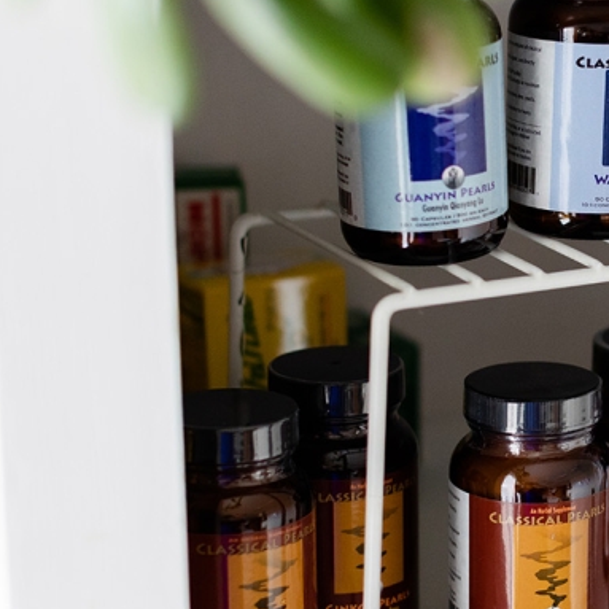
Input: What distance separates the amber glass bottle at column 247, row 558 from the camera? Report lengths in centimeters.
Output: The amber glass bottle at column 247, row 558 sits about 75.3 cm away.
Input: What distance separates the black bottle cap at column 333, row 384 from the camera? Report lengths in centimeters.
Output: The black bottle cap at column 333, row 384 sits about 79.2 cm away.
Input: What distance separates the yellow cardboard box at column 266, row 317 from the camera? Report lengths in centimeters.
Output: The yellow cardboard box at column 266, row 317 sits about 84.3 cm away.
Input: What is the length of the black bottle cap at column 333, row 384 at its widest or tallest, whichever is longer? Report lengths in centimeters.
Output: Probably 4.0 cm.
